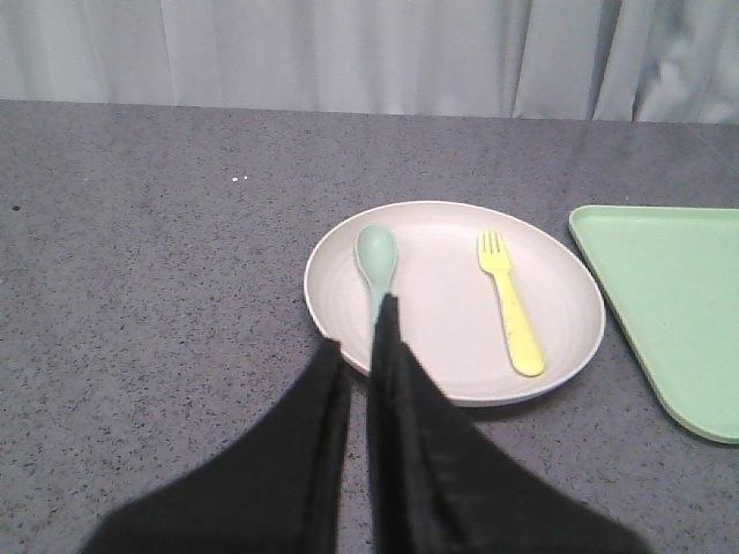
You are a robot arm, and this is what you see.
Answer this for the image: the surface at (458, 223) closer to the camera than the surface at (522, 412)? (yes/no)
no
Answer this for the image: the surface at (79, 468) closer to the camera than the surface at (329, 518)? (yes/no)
no
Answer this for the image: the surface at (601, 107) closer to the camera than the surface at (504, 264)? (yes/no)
no
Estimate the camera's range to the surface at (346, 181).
Depth: 60.4 cm.
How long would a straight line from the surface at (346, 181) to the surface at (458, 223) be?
My estimate is 14.6 cm.
